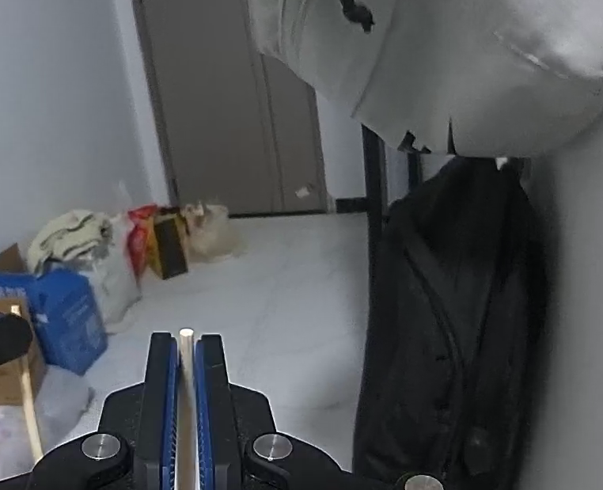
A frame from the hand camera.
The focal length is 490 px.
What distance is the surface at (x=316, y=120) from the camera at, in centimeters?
234.5 cm
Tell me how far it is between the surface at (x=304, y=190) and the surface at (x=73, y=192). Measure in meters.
1.173 m
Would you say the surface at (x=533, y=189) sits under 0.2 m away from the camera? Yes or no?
No
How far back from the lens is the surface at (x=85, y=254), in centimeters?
138.3 cm
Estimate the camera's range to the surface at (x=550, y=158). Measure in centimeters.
35.2 cm
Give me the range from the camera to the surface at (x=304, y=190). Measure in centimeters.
251.0 cm
